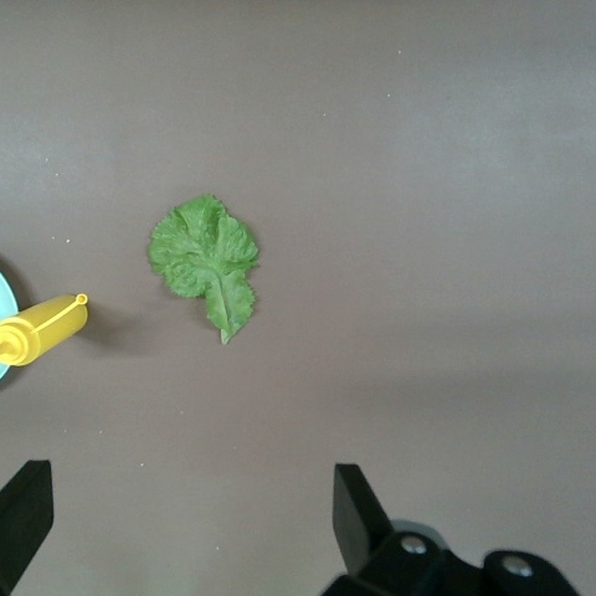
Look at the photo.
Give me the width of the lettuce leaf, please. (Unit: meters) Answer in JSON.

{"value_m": 0.142}

